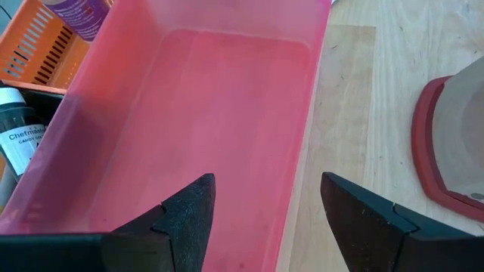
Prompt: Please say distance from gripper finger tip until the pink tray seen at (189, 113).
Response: 15.5 centimetres from the fingertips.

